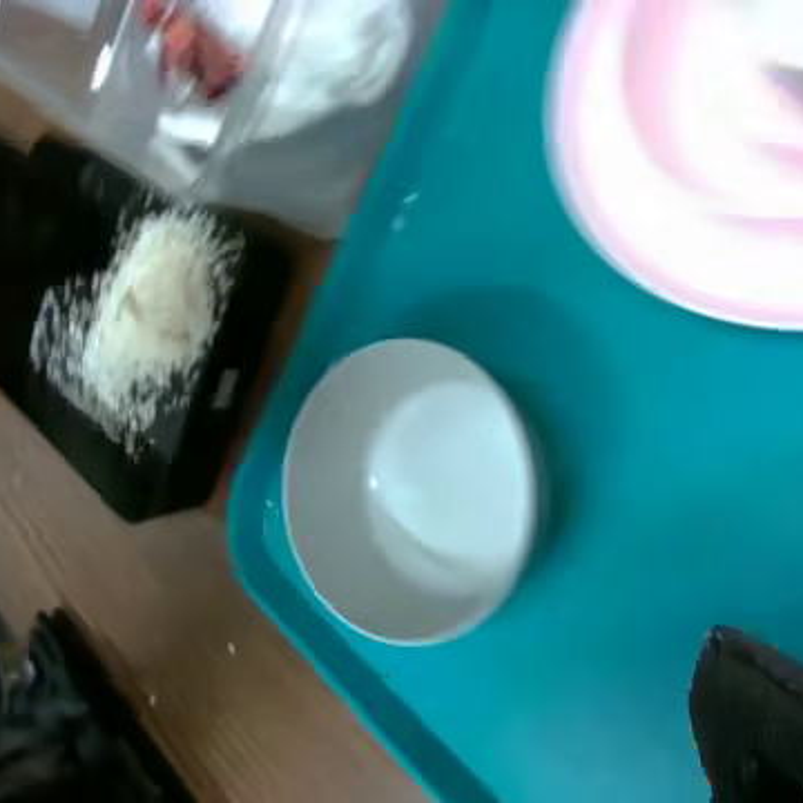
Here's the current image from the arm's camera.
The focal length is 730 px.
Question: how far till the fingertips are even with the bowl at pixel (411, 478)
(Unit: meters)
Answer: 0.216

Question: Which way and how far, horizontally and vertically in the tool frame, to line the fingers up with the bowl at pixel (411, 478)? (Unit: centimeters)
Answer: 2.9 right, then 10.1 down

